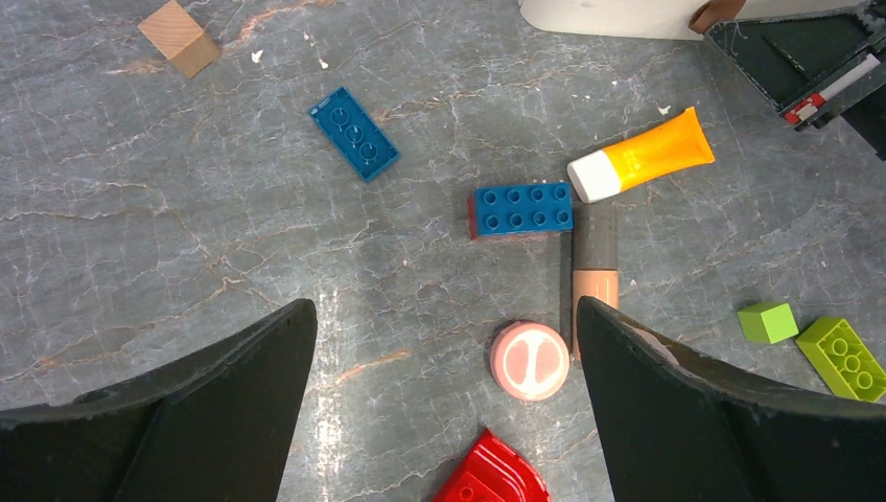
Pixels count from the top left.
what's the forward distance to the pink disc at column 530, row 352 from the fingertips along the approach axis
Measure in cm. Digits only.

6.5

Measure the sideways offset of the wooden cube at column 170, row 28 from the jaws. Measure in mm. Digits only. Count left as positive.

178

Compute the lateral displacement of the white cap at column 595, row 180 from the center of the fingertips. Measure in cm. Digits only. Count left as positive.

-10.8

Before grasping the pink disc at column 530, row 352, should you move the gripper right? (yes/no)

yes

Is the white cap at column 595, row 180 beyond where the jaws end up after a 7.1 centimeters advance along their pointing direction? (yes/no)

yes

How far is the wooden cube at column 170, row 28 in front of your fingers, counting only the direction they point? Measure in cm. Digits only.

21.7

